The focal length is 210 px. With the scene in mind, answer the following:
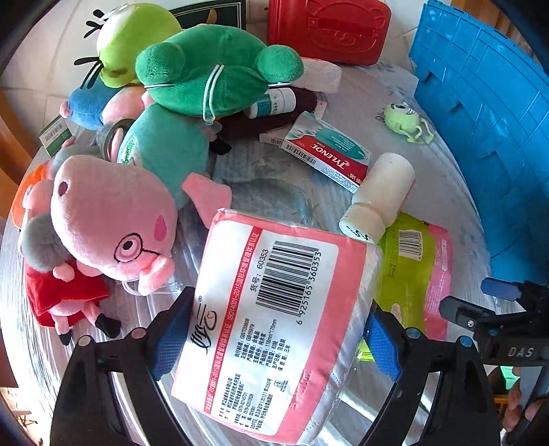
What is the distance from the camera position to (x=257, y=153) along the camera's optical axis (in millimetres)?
249

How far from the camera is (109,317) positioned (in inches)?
6.75

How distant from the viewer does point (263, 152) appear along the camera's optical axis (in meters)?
0.250

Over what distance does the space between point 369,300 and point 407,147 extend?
0.302 metres

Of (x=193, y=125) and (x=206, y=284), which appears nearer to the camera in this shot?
(x=206, y=284)

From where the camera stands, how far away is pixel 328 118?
277 mm

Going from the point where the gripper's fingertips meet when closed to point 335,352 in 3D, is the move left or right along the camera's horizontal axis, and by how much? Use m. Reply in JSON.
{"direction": "right", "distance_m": 0.027}

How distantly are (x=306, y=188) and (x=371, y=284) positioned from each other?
16.2 centimetres

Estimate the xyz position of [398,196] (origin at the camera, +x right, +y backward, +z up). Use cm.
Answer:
(12.5, -18.4, 3.4)

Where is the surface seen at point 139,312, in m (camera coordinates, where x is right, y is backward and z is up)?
(-0.141, -0.178, -0.086)

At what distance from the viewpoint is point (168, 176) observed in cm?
14.7

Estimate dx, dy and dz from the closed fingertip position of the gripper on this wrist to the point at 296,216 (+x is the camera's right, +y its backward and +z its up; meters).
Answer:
(0.024, -0.087, 0.049)

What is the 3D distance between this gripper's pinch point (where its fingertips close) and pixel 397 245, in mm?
128

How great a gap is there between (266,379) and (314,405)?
0.088 ft

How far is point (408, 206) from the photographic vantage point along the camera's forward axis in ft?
0.758

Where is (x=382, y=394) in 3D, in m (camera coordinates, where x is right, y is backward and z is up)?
(0.115, -0.148, -0.172)

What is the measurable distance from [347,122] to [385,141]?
6.6 centimetres

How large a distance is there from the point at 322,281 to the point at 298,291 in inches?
0.43

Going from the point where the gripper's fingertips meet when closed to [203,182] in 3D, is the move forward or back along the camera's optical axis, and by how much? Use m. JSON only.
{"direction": "forward", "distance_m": 0.036}

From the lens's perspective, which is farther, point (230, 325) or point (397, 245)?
point (397, 245)

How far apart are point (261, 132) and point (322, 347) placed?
9.53 inches

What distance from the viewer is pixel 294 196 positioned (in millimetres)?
228

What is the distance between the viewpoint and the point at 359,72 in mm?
364

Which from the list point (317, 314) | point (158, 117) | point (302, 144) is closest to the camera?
point (317, 314)

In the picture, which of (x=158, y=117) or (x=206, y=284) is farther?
(x=158, y=117)

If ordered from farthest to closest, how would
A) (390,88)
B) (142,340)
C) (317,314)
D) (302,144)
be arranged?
(390,88) > (302,144) > (317,314) > (142,340)

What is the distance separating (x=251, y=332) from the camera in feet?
0.279
